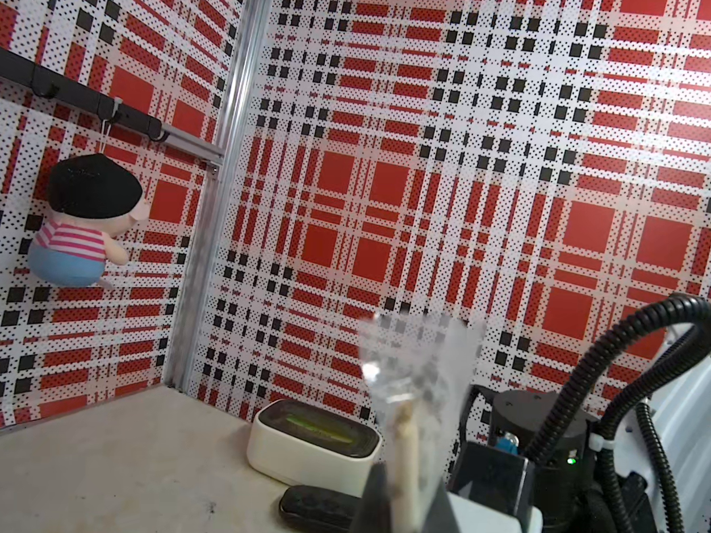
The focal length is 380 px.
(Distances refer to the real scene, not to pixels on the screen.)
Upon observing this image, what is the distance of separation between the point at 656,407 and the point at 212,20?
0.882 m

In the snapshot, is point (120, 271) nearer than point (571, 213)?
No

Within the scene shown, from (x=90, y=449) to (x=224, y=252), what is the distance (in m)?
0.391

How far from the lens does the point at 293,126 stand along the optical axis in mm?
800

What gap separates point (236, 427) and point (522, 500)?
649 mm

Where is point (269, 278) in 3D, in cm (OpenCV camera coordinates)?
(-16.9, 2.3, 81.0)

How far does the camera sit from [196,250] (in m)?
0.839

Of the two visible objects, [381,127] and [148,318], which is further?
[148,318]

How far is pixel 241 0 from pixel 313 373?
71.8 cm

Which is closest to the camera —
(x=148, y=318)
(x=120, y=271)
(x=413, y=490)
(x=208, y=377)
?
(x=413, y=490)

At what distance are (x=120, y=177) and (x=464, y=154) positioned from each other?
0.535 metres

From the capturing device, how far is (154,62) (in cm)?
67.4

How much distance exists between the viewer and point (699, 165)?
1.767 feet

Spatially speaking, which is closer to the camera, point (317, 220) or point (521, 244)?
point (521, 244)

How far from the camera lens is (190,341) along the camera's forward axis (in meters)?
0.856

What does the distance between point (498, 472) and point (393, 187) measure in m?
0.613

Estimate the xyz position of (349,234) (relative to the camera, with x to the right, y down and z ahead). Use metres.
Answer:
(-0.006, -0.058, 0.750)

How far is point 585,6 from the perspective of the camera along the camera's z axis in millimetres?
608

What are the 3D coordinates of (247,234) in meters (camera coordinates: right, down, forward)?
(-0.217, -0.063, 0.830)

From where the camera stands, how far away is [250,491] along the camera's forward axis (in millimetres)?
548

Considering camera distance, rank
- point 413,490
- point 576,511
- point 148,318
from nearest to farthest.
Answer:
point 413,490 → point 576,511 → point 148,318

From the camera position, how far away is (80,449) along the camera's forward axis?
570mm

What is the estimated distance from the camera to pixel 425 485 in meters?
0.072
